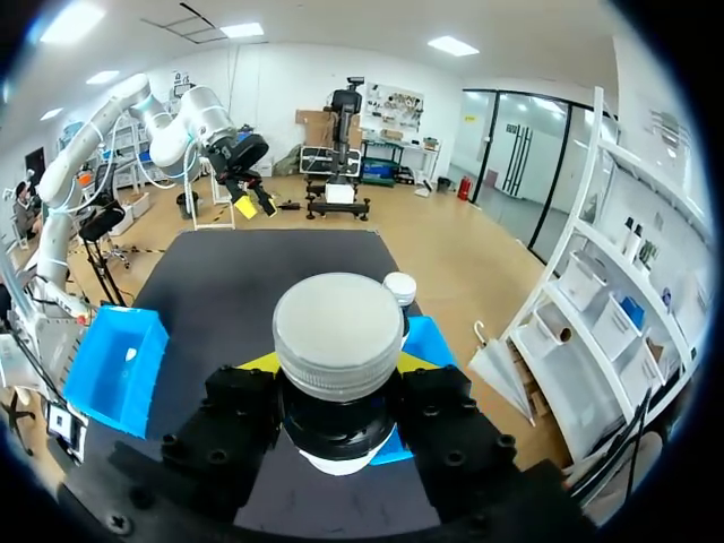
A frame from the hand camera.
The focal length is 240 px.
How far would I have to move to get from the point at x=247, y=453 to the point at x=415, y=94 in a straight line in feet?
about 16 feet
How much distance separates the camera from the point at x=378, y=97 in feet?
about 11 feet
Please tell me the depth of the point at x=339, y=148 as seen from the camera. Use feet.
about 8 feet
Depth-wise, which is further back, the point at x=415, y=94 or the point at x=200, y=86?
the point at x=415, y=94
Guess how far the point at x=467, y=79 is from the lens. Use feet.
about 10 feet
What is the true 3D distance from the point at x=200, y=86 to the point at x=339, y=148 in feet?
about 7 feet
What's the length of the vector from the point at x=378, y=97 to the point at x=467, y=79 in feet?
about 6 feet
